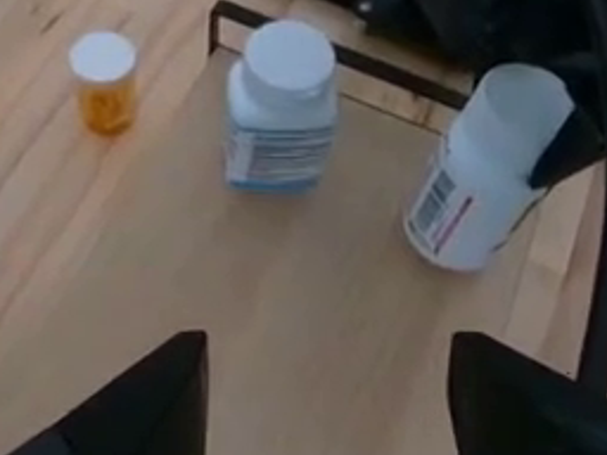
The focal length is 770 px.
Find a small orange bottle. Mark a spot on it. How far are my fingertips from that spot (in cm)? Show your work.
Where the fingertips would meet: at (339, 373), depth ≈ 11.0 cm
Small orange bottle: at (103, 55), depth ≈ 52.7 cm
Forward = object depth - fingertip depth = 52.7 - 11.0 = 41.7 cm
Right of the fingertips ≈ -12.4 cm
Down from the fingertips ≈ -14.5 cm
Total distance = √(forward² + right² + down²) = √(41.7² + (-12.4)² + (-14.5)²) = 45.9 cm
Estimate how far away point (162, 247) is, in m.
0.37
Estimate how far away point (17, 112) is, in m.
0.57
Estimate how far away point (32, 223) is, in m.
0.53
